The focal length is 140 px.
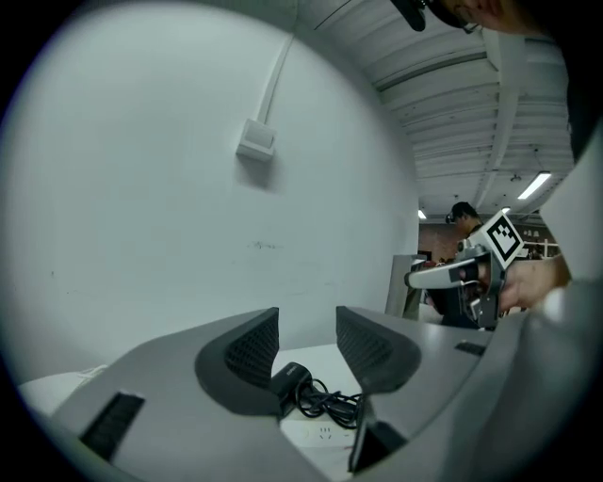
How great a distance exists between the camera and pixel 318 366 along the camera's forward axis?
1.021 ft

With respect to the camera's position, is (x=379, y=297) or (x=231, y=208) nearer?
(x=231, y=208)

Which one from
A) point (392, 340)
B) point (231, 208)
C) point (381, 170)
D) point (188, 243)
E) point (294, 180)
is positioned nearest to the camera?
point (392, 340)

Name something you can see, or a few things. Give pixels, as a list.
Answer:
- white power strip [320,435]

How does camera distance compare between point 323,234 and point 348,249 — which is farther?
point 348,249

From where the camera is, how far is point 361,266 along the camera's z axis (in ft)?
2.173

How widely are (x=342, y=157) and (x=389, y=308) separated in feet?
3.490

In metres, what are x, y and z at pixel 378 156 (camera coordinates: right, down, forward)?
(0.480, -0.534, 0.765)

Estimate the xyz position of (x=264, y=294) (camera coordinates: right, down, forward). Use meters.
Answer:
(-0.105, 0.147, 0.367)

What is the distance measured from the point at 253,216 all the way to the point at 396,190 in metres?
1.097

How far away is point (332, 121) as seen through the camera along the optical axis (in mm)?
502

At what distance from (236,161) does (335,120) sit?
1.662 feet

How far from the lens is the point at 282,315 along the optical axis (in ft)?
1.324

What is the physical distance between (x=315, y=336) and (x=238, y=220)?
1.642 feet

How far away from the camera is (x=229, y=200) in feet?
0.999

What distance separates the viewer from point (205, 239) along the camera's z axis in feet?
0.910

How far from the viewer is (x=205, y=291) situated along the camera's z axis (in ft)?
0.910

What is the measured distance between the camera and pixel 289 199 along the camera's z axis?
0.405 m
